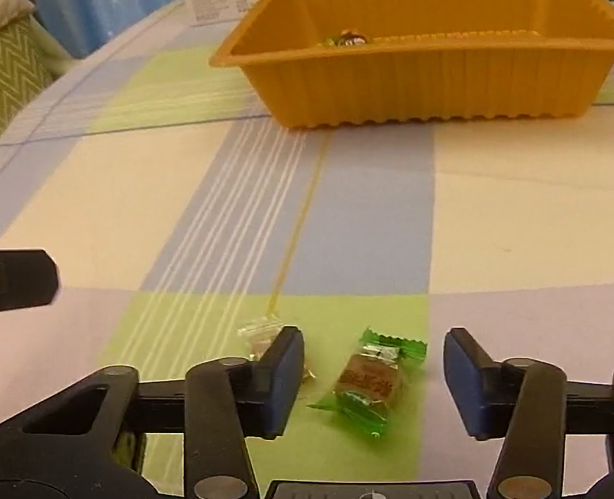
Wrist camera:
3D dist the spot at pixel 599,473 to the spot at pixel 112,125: 428 mm
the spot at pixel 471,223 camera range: 255 mm
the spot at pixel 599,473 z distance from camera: 142 mm
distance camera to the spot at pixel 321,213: 284 mm
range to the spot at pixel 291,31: 422 mm
